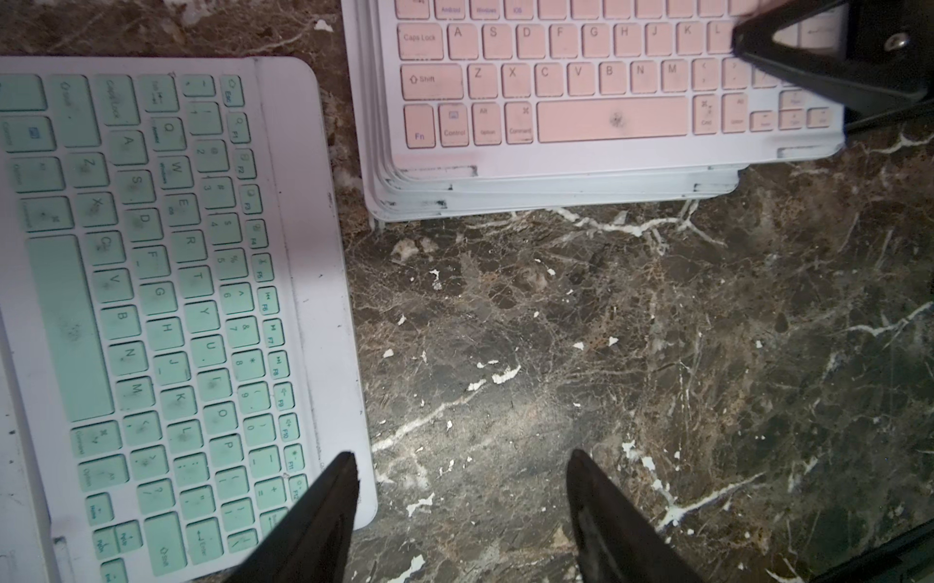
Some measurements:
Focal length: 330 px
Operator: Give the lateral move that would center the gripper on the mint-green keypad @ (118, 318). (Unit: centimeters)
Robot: That's 16.7 cm left.
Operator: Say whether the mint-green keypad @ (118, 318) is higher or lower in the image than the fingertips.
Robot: In the image, the mint-green keypad @ (118, 318) appears higher than the fingertips.
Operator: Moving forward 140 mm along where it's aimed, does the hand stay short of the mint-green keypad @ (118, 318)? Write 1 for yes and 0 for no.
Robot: 0
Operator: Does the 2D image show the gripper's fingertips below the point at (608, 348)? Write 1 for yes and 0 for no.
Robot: 1.
